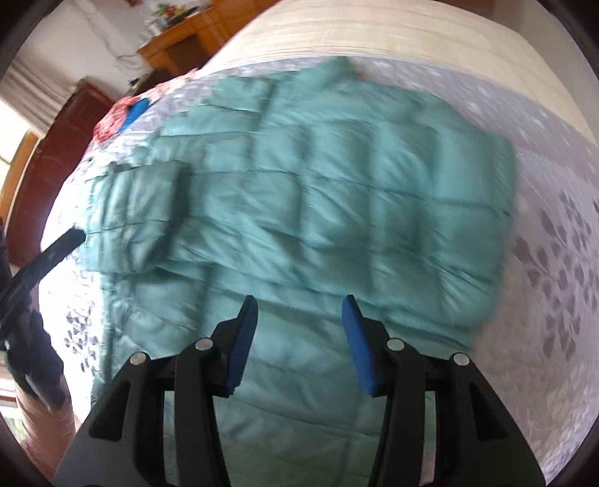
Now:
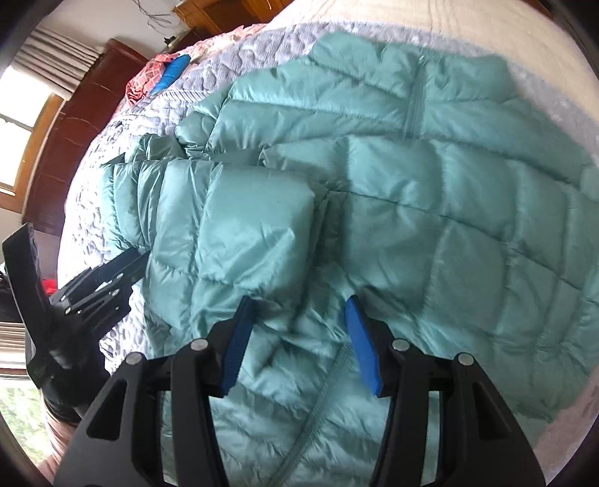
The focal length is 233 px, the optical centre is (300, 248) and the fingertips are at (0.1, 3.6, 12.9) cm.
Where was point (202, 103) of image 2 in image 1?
[145, 140]
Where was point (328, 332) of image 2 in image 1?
[193, 255]
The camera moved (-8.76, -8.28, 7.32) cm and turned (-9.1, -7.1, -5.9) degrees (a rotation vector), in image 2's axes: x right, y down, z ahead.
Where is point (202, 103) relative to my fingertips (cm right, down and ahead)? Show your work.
Match in image 1: (145, 140)
Lens distortion: too large to triangulate
Depth ≈ 20.7 cm
Right of the camera ≈ -11.0 cm
Down from the camera ≈ -16.3 cm
Offset = (right, down, depth) - fingertips = (-11.0, -16.3, 20.7) - (0.1, 3.6, 12.9) = (-11.1, -19.9, 7.8) cm
Between the fingers? no
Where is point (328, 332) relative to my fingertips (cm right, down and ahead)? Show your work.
Match in image 1: (193, 255)
Lens distortion: small
With the camera's turn undone = (193, 255) rotated by (9.1, 7.1, 5.9) degrees = (227, 209)
Parallax in y = 209 - 332 = -123 px
Pixels from centre = 209 - 248 = -39 px
Depth = (focal length * move down - pixels from centre * move ahead) / parallax = (233 * (-8.28) - (-39) * 7.32) / (-123) = (-1929.24 - (-285.48)) / (-123) = -1643.76 / (-123) = 13.4 cm
Right of the camera ≈ 1.7 cm
Down from the camera ≈ 5.0 cm
Offset = (right, down, depth) - fingertips = (1.7, 5.0, 13.4) - (0.1, 3.6, 12.9) = (1.6, 1.4, 0.5) cm
Between the fingers? maybe
